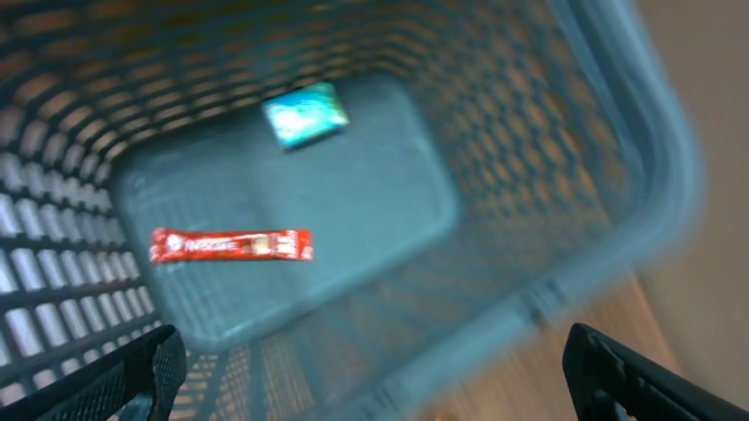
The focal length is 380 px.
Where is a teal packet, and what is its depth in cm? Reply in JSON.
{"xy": [303, 114], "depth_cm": 41.9}
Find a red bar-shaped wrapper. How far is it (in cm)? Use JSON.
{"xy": [229, 244], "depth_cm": 39.7}
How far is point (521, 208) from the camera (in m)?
0.381
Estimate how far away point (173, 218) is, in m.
0.392
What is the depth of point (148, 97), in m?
0.324
